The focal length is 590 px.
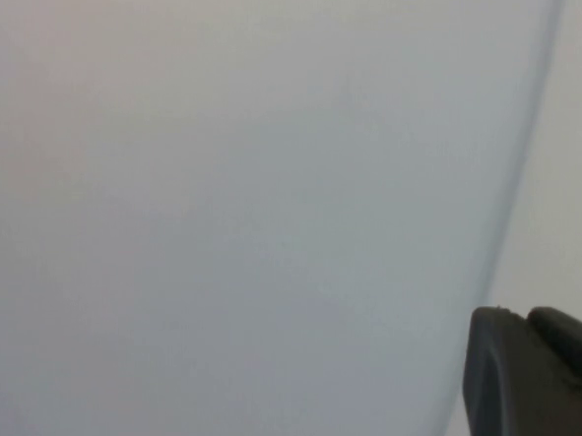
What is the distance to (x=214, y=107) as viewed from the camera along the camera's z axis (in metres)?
0.489

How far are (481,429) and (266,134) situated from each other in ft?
1.337

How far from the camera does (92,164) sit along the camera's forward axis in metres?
0.481

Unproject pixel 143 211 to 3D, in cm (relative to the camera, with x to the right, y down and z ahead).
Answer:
(-12.0, -0.6, 48.5)

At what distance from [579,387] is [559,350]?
0.43 inches

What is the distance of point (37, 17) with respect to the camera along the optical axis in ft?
1.564

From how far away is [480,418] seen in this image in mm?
103

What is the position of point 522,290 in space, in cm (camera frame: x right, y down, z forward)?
(19.7, 6.2, 51.0)

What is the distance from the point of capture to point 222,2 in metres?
0.489

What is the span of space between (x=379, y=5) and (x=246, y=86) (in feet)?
0.424

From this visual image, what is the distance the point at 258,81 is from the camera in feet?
1.612

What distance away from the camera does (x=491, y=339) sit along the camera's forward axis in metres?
0.099

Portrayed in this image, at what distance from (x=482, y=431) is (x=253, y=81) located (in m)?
0.421

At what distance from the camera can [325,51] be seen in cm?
49.5

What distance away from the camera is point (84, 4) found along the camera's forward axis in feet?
1.574

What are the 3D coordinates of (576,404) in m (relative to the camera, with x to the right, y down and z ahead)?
(0.037, 0.024, 0.078)

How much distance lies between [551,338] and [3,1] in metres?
0.501
